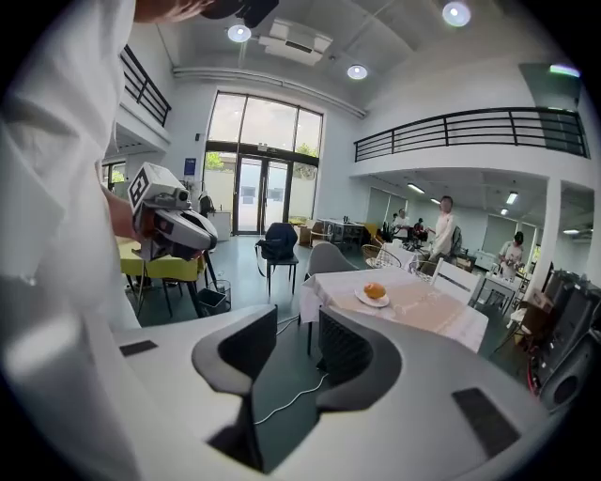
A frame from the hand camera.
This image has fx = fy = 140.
<question>Farther one, the bun at (375,290) or the spot at pixel (221,265)? Return JSON.</question>
<answer>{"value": "spot at pixel (221,265)"}</answer>
<question>Of the spot at pixel (287,339) and the spot at pixel (183,287), which sits deeper in the scene? Return JSON.</question>
<answer>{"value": "spot at pixel (183,287)"}</answer>
<question>From where the camera stands, is the spot at pixel (312,258) or the spot at pixel (304,146) closer? Return JSON.</question>
<answer>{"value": "spot at pixel (312,258)"}</answer>
<question>What's the camera's distance to the spot at pixel (215,192)? (in metres) Return JSON.</question>
<answer>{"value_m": 3.55}</answer>
